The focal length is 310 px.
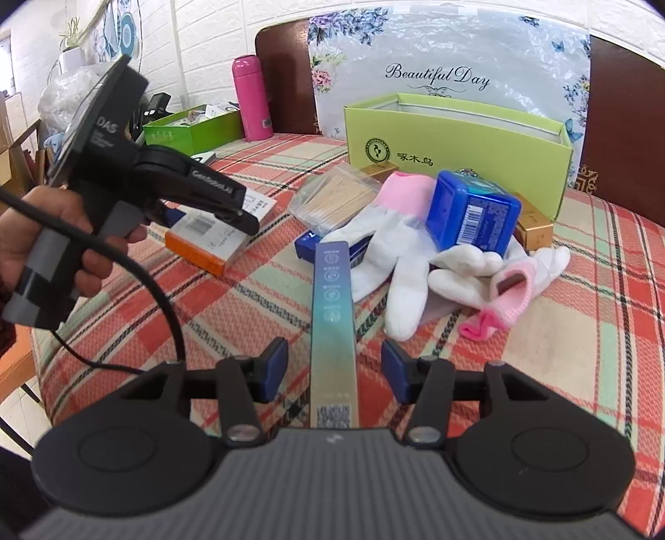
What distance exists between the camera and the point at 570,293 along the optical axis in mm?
206

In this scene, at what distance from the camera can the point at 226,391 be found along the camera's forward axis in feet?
0.24

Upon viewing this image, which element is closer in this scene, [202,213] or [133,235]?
[133,235]

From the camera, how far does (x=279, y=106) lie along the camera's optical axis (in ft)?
2.00

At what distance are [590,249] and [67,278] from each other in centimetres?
45.7

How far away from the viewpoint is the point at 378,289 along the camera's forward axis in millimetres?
230

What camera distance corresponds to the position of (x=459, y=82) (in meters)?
0.38

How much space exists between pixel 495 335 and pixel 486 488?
172mm

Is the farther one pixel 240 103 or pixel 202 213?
pixel 240 103

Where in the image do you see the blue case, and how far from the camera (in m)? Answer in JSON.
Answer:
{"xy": [474, 212], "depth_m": 0.196}

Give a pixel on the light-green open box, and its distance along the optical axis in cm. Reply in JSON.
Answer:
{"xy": [457, 137], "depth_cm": 29.4}

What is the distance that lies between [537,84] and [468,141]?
191 mm

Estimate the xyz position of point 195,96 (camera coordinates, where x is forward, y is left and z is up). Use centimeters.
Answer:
(78.0, 42.6, 53.1)

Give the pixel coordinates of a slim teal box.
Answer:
[333,328]

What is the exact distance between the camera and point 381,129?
345 millimetres

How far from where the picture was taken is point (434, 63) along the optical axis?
0.38 meters

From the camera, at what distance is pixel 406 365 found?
0.328 feet

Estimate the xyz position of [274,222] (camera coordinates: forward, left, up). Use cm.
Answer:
(32.7, 6.3, 5.0)

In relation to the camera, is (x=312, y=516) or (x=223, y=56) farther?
(x=223, y=56)

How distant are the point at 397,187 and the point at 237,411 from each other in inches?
9.82

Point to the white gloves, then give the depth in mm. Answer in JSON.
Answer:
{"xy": [416, 258], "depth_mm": 219}
